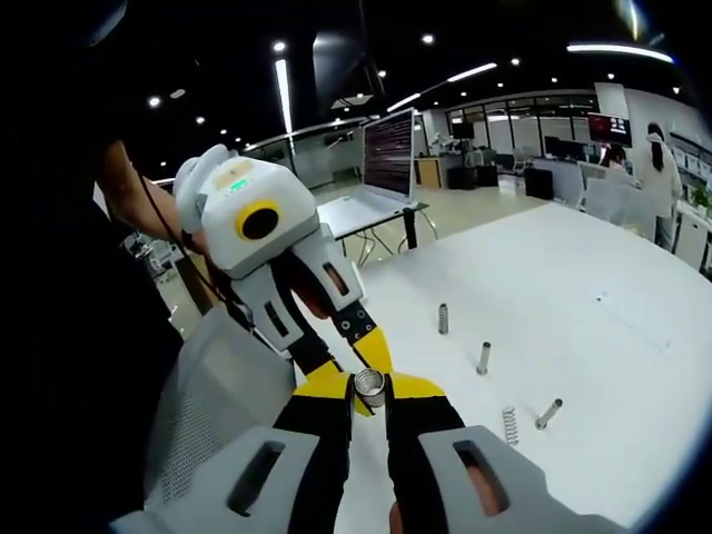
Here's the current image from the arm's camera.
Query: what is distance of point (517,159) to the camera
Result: Approx. 395.6 cm.
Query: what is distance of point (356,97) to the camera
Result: Approx. 420.4 cm.
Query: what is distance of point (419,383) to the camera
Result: Approx. 9.5 cm.
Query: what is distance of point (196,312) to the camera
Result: Approx. 222.4 cm.
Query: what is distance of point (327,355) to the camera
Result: Approx. 14.1 cm.
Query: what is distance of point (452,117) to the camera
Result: Approx. 505.6 cm.
